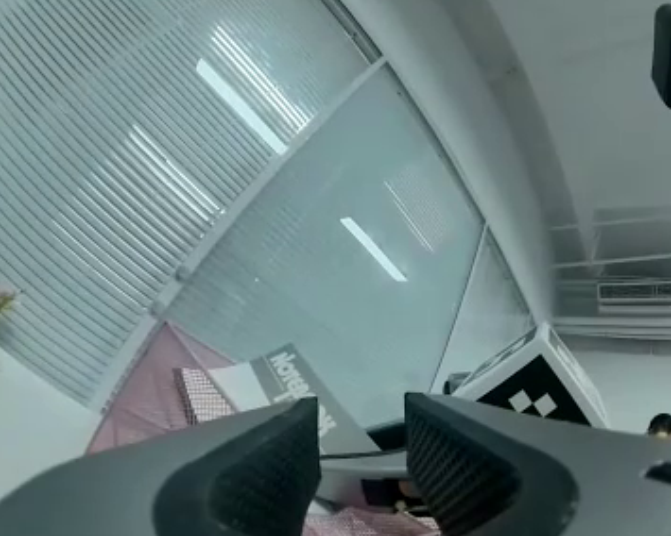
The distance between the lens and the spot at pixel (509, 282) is 1.69 m.
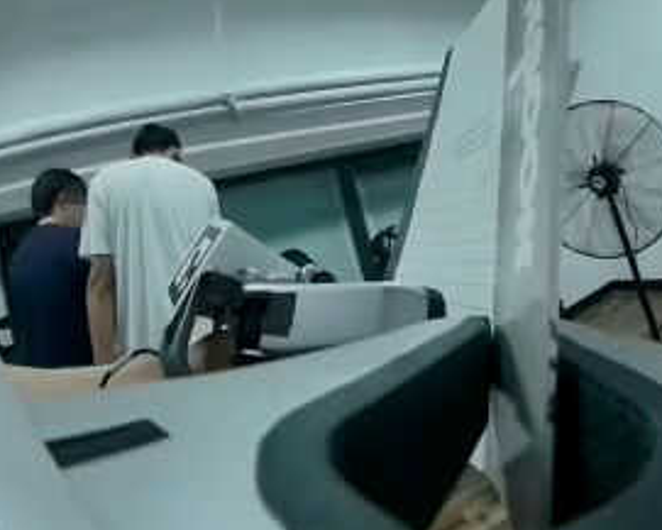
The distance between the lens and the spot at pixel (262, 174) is 2.78 m.
